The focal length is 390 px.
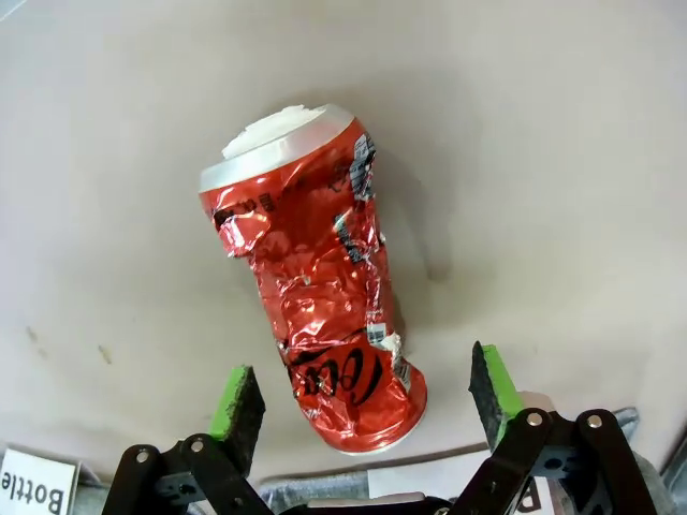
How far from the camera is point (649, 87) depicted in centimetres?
12.2

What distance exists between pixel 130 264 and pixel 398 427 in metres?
0.135

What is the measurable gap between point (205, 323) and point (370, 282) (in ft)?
0.292

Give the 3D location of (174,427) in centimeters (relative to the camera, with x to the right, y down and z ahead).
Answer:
(-10.3, 10.0, 20.7)

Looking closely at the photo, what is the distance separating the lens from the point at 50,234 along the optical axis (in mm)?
152

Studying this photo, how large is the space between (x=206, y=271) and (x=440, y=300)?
0.337 ft

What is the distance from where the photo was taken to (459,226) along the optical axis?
0.501ft

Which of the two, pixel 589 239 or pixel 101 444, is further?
pixel 101 444

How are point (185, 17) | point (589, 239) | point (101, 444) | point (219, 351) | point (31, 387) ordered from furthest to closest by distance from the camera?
1. point (101, 444)
2. point (31, 387)
3. point (219, 351)
4. point (589, 239)
5. point (185, 17)

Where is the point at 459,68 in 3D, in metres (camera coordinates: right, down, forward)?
(0.042, -0.071, 0.126)

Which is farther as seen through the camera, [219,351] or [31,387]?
[31,387]

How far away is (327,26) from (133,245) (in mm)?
121

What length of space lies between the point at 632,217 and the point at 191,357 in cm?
22.8

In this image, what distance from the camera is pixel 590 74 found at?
12.3cm

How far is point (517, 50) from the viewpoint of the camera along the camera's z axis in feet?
0.398

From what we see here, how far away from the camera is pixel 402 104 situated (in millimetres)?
132

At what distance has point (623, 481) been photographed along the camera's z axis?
6.4 cm

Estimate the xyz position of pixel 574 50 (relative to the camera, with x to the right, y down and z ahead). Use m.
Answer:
(0.092, -0.085, 0.120)

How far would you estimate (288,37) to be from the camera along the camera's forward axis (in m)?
0.121

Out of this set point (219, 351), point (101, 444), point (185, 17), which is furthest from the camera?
point (101, 444)

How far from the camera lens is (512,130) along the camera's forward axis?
0.135 meters

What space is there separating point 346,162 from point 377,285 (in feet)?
0.143

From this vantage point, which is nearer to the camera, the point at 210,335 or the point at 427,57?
the point at 427,57
